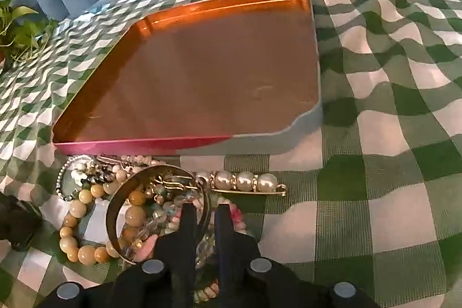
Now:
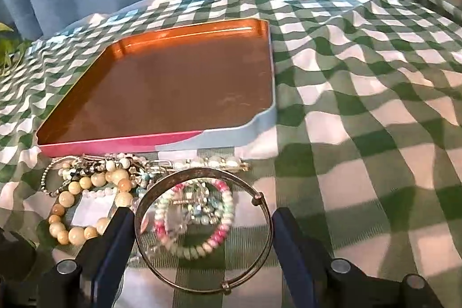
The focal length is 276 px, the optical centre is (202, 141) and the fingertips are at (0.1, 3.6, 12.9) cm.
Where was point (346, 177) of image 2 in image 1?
[403, 205]
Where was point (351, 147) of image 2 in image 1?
[411, 163]
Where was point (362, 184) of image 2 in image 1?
[421, 218]
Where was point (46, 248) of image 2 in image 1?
[57, 264]
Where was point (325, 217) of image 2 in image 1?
[372, 260]
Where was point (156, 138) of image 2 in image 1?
[179, 141]
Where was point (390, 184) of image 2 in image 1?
[454, 220]
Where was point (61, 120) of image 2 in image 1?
[80, 111]
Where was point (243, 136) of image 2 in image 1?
[280, 141]
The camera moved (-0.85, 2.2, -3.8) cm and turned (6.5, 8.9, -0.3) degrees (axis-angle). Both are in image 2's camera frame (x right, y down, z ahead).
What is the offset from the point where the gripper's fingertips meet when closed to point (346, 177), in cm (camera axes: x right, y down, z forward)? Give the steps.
Same point in image 1: (403, 205)
Lens distortion: too large to triangulate
Depth by eye ≈ 14.9 cm
Right of the camera ≈ 8.7 cm
Down from the camera ≈ 2.2 cm
From the fingertips = (right, down, depth) - fingertips = (8.7, 2.2, 14.9) - (0.1, 3.6, 12.9) = (8.6, -1.4, 2.0) cm
Between the fingers? no
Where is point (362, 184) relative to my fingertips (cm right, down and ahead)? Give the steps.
Same point in image 1: (421, 218)
Lens distortion: too large to triangulate
Depth by eye ≈ 14.0 cm
Right of the camera ≈ 9.3 cm
Down from the camera ≈ 2.6 cm
From the fingertips = (right, down, depth) - fingertips = (9.3, 2.6, 14.0) - (0.1, 3.6, 12.9) = (9.2, -1.0, 1.1) cm
Between the fingers? no
